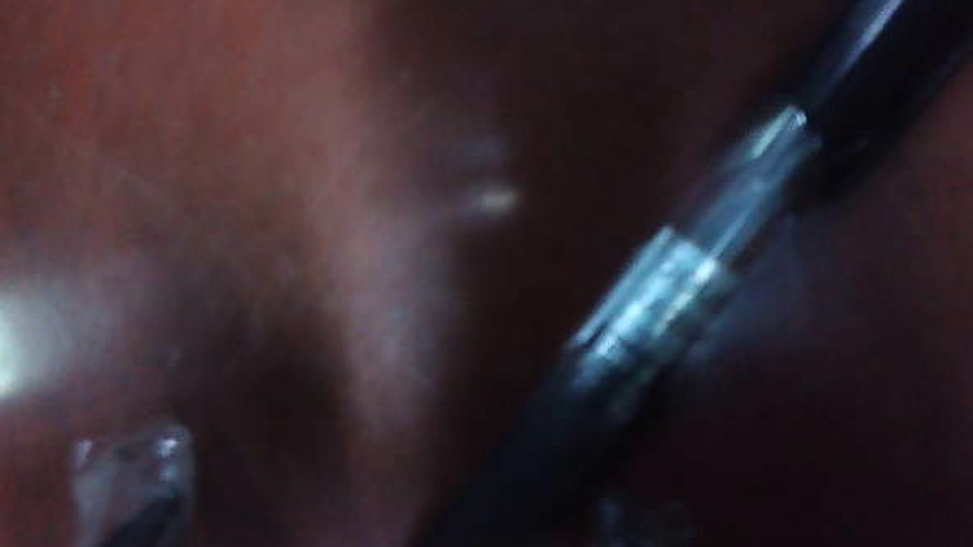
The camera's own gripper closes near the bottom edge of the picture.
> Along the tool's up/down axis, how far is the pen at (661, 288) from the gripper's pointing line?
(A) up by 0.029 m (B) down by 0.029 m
A
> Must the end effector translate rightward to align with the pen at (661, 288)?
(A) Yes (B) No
A
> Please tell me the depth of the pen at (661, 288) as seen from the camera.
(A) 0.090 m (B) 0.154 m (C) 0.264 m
A
